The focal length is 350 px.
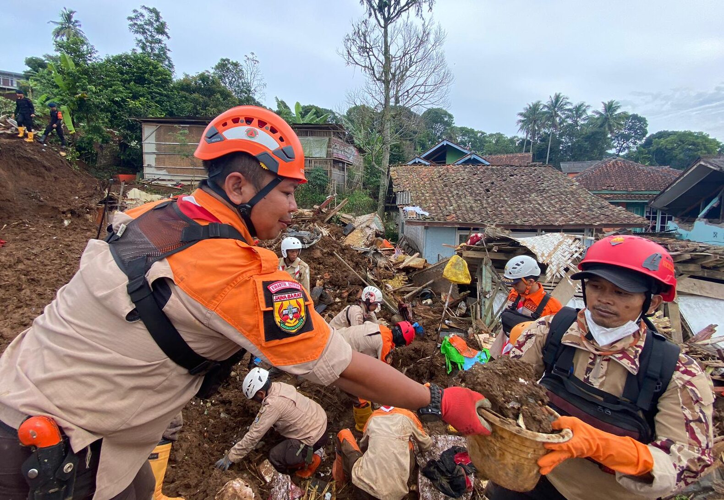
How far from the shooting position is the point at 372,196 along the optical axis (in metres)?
27.8

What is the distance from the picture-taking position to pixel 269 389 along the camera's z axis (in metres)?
3.86

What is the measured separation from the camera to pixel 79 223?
11.1 metres

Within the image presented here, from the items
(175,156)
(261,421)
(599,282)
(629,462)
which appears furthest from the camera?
(175,156)

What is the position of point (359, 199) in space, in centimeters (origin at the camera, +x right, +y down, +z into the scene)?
(-14, -333, 2297)

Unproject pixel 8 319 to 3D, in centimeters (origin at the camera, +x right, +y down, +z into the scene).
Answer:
(-598, 118, 585)

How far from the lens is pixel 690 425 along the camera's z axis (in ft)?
5.21

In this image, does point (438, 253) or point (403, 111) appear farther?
point (403, 111)

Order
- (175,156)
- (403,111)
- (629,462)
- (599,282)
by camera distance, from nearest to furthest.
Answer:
(629,462) < (599,282) < (175,156) < (403,111)

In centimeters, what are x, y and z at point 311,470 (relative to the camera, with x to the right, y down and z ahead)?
(-59, 258, 405)

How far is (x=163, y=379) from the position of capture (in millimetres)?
1300

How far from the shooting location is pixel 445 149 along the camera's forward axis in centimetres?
2620

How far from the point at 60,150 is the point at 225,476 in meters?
17.0

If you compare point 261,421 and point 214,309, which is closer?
point 214,309

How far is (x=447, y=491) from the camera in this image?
3.06 metres

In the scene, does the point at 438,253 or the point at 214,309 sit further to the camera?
the point at 438,253

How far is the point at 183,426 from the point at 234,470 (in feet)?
3.22

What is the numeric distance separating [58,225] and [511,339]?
1298cm

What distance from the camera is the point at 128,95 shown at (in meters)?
19.0

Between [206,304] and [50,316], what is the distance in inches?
28.1

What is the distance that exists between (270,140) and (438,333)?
24.9 ft

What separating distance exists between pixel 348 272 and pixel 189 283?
9.36 meters

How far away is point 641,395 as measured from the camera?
1717 millimetres
